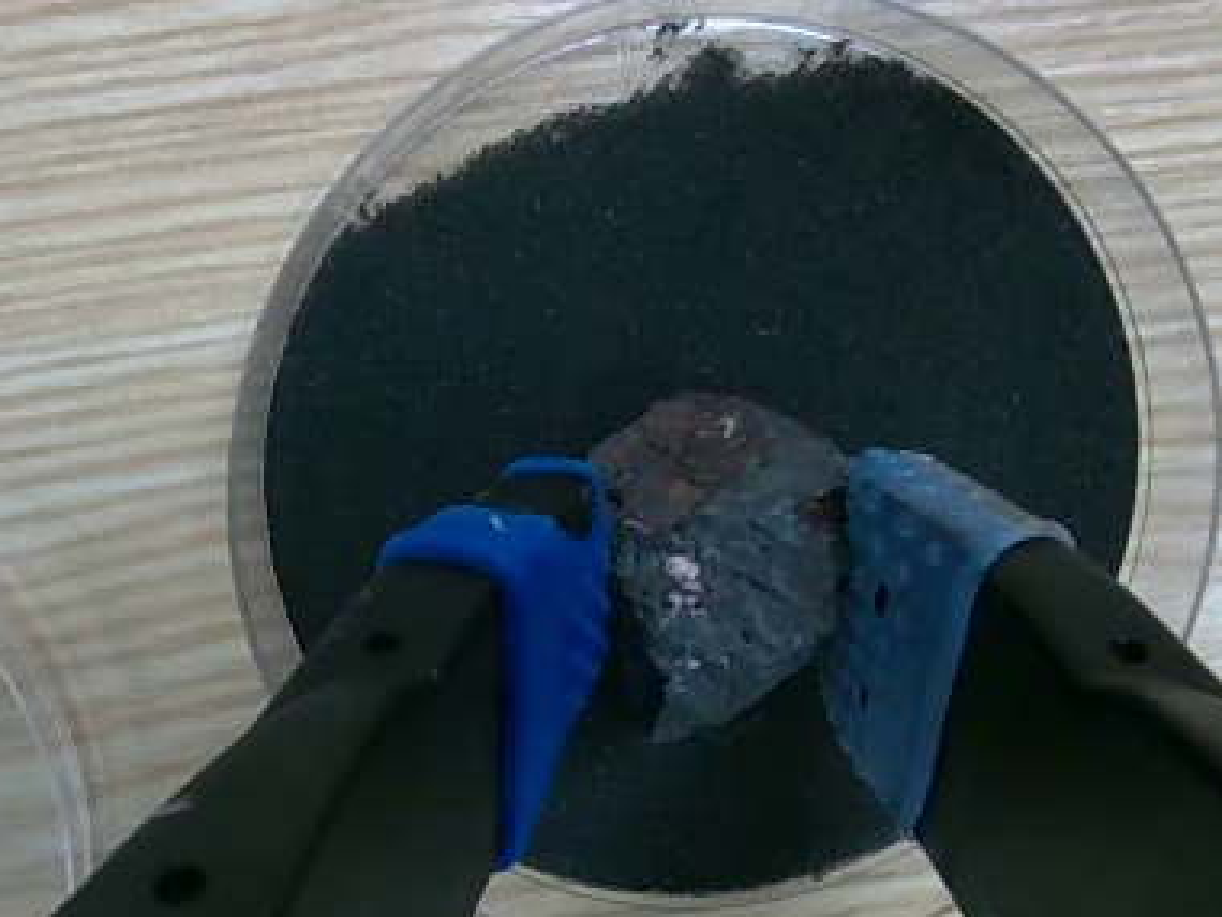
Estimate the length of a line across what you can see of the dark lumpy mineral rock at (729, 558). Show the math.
Physical size ~ 2.6 cm
Opposite edges: (615, 579), (836, 540)
Apparent size = sqrt((836 - 615)**2 + (579 - 540)**2) = 224 px
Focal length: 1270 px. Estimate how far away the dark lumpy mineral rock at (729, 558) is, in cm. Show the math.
Distance = focal length * physical size / apparent size = 1270 * 2.6 / 224 = 14.7 cm
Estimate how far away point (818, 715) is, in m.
0.133
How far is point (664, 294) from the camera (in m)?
0.122
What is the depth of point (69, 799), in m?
0.127
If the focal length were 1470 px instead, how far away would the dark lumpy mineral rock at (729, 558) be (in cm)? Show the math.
Distance = focal length * physical size / apparent size = 1470 * 2.6 / 224 = 17.1 cm
